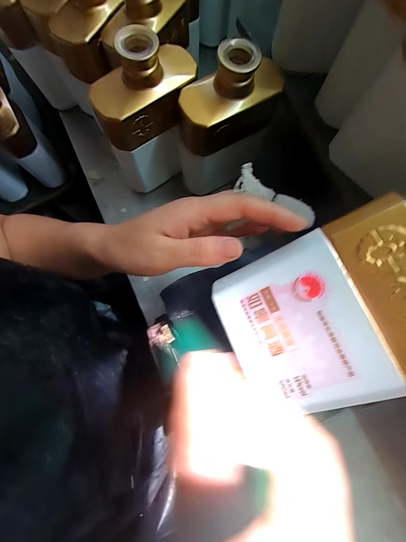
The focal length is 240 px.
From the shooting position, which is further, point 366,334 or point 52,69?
point 52,69

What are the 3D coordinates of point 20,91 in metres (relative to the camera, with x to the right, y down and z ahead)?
(-0.443, -0.435, 0.585)

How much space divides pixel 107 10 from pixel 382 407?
0.537 m

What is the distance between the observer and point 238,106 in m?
0.232

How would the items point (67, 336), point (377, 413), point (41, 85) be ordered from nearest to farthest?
point (67, 336) → point (377, 413) → point (41, 85)

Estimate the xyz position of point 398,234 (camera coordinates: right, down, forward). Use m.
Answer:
(0.107, -0.019, 0.129)

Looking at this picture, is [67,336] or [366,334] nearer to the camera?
[366,334]

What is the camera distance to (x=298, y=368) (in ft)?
0.509

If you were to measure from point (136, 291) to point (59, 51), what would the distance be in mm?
290

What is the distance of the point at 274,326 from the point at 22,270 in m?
0.193

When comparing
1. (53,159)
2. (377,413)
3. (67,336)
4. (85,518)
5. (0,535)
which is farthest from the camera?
(53,159)

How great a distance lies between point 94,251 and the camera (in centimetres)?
19.1

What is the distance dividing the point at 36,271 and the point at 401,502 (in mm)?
457

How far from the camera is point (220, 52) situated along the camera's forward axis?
204 mm

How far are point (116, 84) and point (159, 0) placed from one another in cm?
8.5

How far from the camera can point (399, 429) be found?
28.6 cm

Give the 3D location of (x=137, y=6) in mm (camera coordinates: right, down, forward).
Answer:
(-61, -245, 225)

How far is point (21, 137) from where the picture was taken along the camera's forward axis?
0.393m

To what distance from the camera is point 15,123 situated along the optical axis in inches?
14.92

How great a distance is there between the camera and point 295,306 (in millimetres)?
156

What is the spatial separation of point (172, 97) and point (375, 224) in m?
0.214

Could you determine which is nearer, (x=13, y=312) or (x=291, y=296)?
(x=291, y=296)

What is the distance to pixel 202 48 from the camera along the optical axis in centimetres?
39.9
